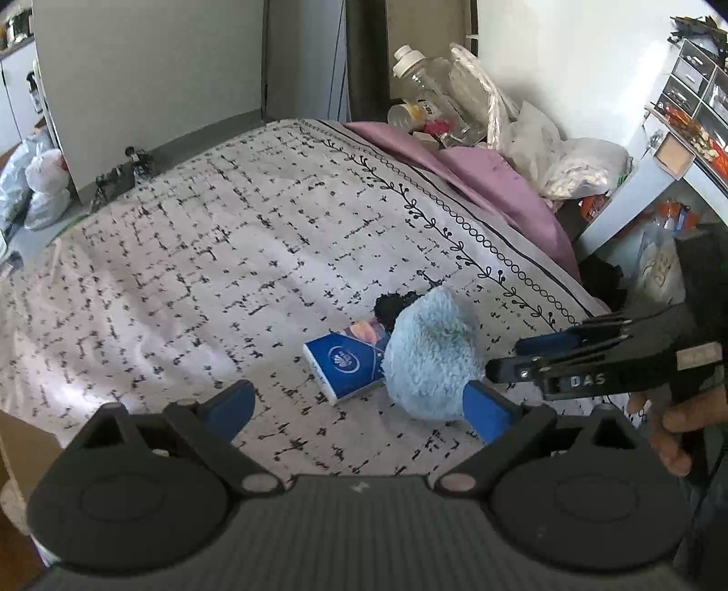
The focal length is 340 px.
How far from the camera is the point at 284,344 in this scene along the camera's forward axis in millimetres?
282

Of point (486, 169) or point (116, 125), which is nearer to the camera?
point (486, 169)

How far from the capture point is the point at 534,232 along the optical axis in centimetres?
42.8

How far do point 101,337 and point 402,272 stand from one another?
1.010ft

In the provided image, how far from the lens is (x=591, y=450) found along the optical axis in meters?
0.060

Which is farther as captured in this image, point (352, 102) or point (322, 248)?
point (352, 102)

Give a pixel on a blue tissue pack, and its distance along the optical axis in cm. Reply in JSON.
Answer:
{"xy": [347, 363], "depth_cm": 25.3}

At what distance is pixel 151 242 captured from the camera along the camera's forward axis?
32.8 cm

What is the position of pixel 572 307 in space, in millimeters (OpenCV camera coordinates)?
(239, 3, 326)

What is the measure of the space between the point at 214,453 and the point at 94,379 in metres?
0.260

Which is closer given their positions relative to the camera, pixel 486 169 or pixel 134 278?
pixel 134 278

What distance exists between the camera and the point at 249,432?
23.1 centimetres

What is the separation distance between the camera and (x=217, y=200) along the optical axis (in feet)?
1.188

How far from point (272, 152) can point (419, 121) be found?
0.308m

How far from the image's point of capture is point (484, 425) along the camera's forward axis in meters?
0.115

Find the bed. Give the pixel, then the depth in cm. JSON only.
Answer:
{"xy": [191, 237], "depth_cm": 33.5}

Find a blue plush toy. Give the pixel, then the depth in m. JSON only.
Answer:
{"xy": [430, 350], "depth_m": 0.215}

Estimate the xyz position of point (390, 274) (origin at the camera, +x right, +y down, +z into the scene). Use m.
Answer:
(0.030, -0.030, 0.332)

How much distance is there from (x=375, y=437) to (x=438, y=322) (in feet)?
0.333

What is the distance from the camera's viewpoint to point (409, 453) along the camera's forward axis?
0.781 feet
